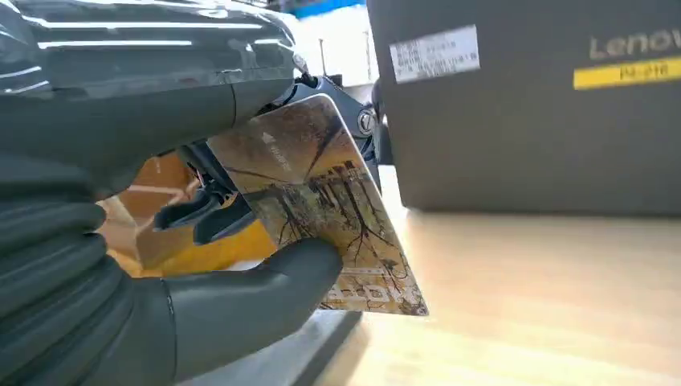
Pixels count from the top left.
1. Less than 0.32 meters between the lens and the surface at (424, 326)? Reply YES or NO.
YES.
